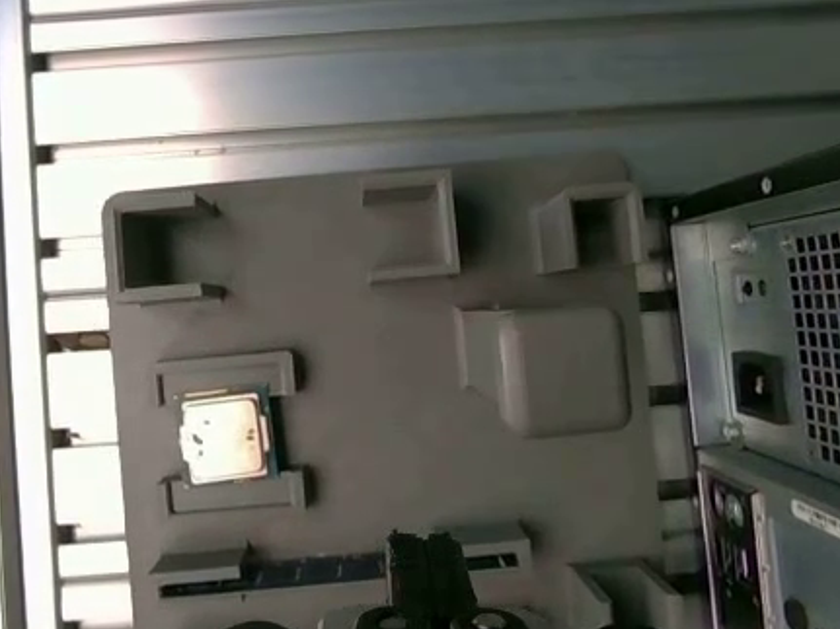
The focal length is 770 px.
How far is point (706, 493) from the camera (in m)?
0.305
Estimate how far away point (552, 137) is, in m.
0.328
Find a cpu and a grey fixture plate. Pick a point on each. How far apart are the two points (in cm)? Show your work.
Cpu: pixel (223, 439), depth ≈ 30.0 cm
Grey fixture plate: pixel (394, 359), depth ≈ 31.5 cm
Difference in the image plane ≈ 7.3 cm
Depth difference = 31.5 − 30.0 = 1.5 cm
Straight-line distance = √(difference in the image plane² + depth difference²) = √(7.3² + 1.5²) = 7.5 cm
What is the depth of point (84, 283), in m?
0.323
